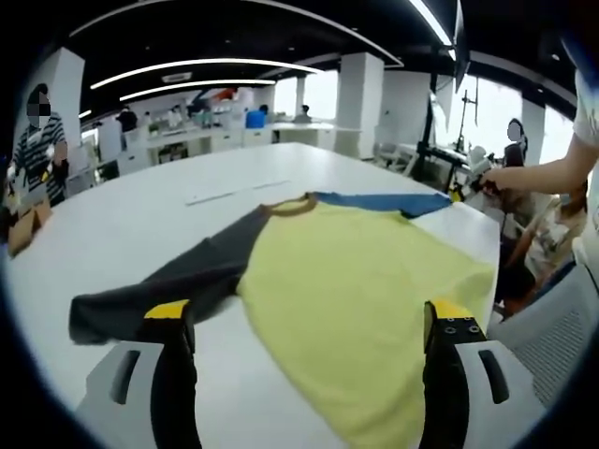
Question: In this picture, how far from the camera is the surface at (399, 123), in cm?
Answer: 411.5 cm

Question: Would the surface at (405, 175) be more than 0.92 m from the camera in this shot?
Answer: Yes

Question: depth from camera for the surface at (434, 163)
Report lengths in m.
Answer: 1.856 m

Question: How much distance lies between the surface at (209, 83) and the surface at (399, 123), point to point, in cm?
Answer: 574.6 cm

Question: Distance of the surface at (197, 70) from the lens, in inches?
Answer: 152.9 in

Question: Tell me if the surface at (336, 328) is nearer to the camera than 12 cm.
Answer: No

